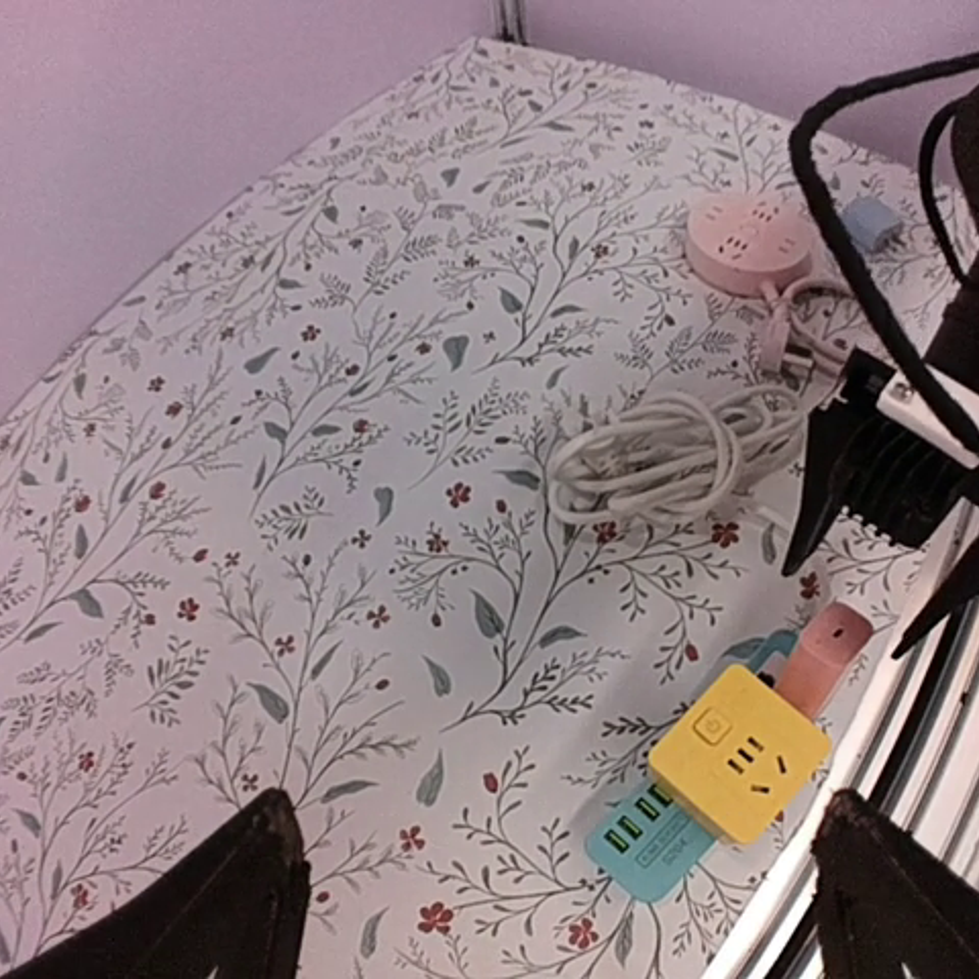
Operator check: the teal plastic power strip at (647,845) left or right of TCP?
right
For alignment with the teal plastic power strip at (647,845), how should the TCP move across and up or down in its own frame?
Right 4.3 centimeters; down 20.0 centimeters.
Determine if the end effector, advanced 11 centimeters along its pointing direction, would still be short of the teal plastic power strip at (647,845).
Yep.
